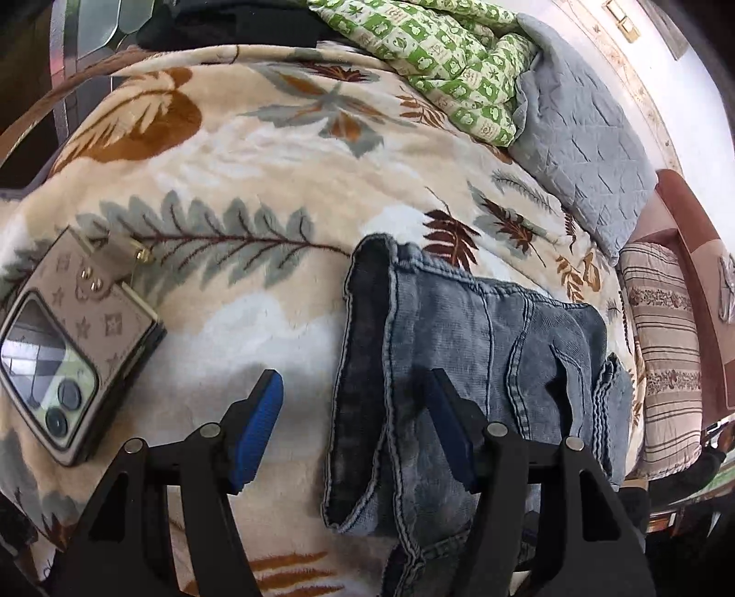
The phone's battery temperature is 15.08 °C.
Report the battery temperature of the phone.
15.08 °C
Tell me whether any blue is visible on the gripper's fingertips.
Yes, there is.
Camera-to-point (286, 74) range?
About 19.0 centimeters.
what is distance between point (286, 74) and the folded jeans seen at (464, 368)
About 27.0 centimeters.
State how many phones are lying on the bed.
There is one phone on the bed.
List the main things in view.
In view are a phone in a patterned case, denim jeans, a leaf-print blanket, a green and white patterned cloth, a grey quilted item, a striped cushion and a black gripper.
